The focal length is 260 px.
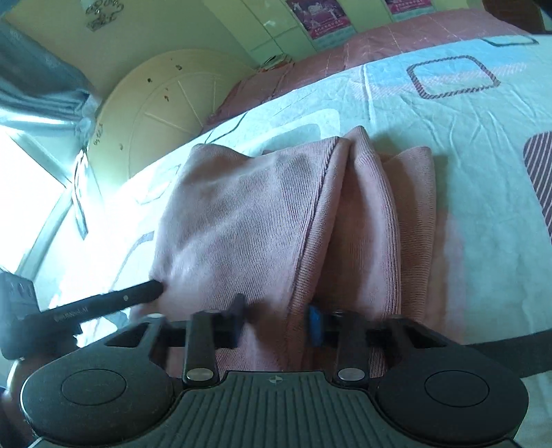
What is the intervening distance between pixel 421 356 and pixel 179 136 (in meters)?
1.50

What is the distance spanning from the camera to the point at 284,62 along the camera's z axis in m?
1.81

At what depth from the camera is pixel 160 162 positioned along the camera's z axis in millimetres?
642

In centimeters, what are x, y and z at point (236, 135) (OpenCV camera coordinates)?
(-7.0, -17.8, 41.7)

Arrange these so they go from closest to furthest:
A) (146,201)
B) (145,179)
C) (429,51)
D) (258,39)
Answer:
(429,51) < (146,201) < (145,179) < (258,39)

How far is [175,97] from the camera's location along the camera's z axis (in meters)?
1.27

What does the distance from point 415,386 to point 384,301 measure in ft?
0.22

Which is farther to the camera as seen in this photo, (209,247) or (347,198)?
(209,247)

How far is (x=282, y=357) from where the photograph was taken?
0.12m

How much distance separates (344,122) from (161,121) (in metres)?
1.29

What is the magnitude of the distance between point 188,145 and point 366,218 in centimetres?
54.2

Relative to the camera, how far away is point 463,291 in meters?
0.12

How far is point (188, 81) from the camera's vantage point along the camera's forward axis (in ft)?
4.43

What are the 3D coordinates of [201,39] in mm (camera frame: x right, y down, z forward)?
(-591, -1555, 1499)

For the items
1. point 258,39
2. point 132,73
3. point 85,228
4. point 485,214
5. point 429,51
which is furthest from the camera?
point 258,39

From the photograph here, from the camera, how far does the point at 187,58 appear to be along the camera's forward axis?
133.8 cm

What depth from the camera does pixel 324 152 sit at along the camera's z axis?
0.562 ft

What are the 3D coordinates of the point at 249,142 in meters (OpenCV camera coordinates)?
(-0.042, -0.144, 0.368)

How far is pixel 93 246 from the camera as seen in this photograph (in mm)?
596

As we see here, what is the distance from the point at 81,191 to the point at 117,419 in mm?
1180

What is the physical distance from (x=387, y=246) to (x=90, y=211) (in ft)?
3.77

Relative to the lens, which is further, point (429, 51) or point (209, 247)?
point (429, 51)

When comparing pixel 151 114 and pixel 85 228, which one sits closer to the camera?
pixel 85 228
